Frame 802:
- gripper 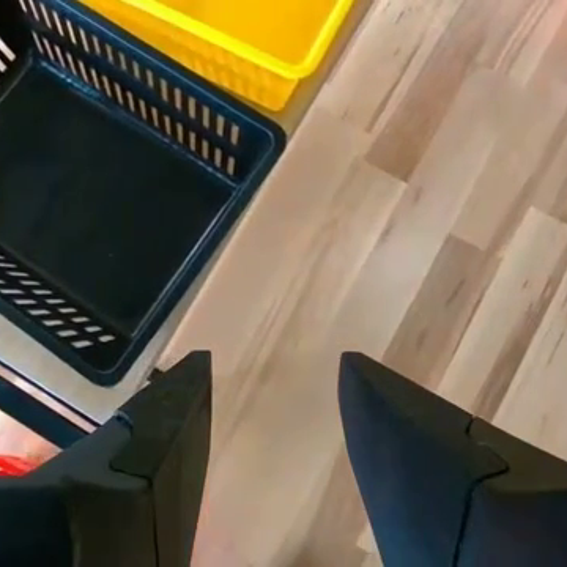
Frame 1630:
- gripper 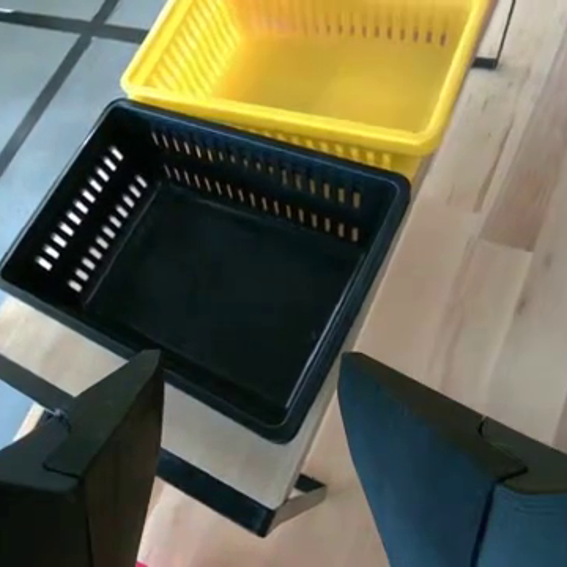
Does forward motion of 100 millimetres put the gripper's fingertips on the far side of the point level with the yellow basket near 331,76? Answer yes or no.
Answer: No
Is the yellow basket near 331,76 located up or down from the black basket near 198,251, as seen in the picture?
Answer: Up
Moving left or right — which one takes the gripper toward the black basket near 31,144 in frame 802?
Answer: Left
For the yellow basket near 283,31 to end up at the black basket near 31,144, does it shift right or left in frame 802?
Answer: Left
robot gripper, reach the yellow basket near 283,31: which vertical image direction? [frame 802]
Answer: Up
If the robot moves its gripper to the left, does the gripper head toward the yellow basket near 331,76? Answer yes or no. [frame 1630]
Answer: No
